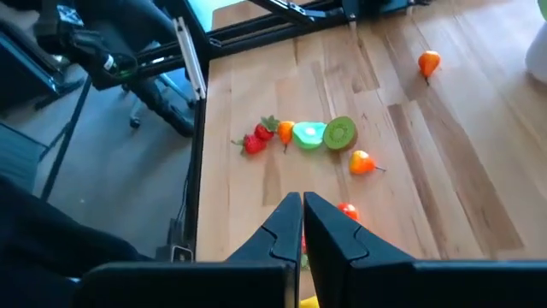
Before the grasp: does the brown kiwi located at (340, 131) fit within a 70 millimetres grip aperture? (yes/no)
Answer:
Yes.
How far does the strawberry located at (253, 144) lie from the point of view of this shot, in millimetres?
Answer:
433 millimetres.
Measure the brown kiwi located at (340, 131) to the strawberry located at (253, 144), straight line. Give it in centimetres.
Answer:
13.5 centimetres.
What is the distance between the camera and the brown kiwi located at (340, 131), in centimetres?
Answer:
39.3 centimetres.
